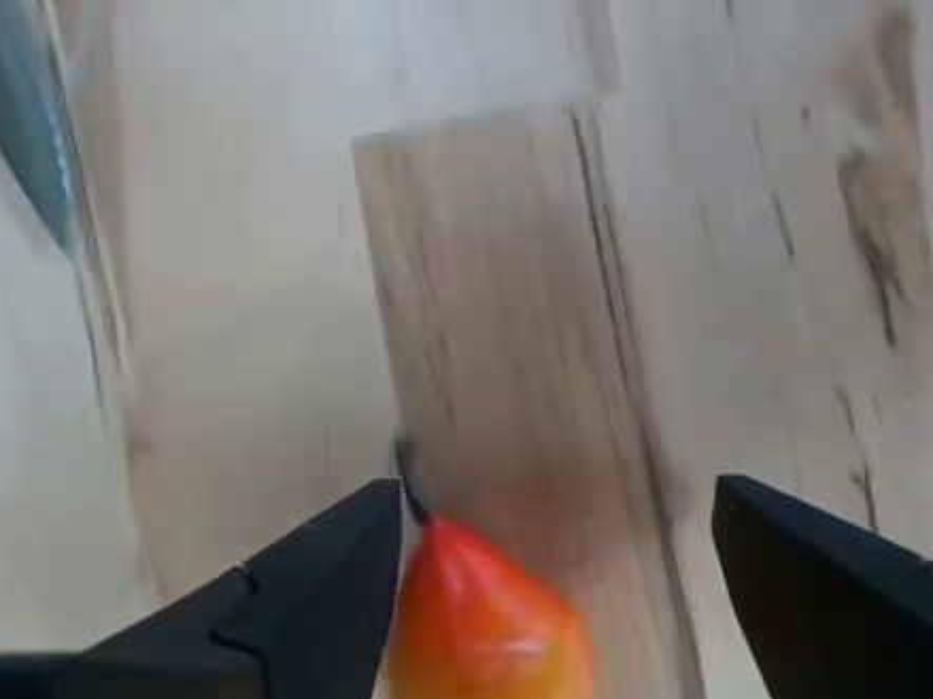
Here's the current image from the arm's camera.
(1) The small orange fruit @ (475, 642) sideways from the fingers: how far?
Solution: 1.5 centimeters left
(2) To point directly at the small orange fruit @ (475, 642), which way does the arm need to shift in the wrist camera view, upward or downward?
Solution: Down
